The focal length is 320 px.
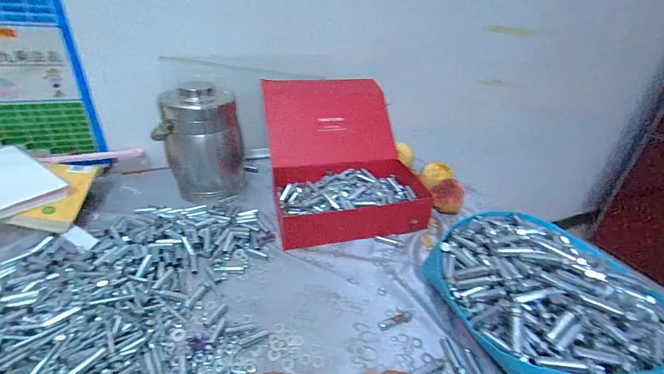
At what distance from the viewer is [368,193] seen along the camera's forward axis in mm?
653

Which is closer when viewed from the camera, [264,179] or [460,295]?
[460,295]

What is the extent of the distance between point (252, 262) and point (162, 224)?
0.628ft

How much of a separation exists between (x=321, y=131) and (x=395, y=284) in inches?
15.08

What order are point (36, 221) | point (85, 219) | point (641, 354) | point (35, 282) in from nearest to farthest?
point (641, 354) → point (35, 282) → point (36, 221) → point (85, 219)

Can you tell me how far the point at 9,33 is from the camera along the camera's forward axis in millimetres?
612

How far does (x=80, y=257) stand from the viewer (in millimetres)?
510

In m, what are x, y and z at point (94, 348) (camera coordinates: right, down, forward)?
(-0.285, 0.194, 0.388)

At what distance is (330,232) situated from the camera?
612 millimetres

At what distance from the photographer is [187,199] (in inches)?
27.88

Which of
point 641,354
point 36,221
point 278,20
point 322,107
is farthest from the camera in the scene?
point 278,20

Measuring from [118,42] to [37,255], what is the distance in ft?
1.518

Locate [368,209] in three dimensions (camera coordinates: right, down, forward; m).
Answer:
(0.071, 0.044, 0.627)

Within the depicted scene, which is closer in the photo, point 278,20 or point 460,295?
point 460,295

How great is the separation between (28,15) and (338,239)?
2.383ft

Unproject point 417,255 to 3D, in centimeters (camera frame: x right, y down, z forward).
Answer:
(15.6, 12.5, 58.7)

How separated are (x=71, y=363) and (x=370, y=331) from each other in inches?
14.49

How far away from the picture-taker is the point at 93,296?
0.441 meters

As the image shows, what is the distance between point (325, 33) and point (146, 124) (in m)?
0.532

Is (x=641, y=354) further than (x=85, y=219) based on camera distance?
No

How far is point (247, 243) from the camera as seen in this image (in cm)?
59.1

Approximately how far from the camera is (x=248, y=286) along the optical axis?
52.2 centimetres

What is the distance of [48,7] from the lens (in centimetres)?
61.2
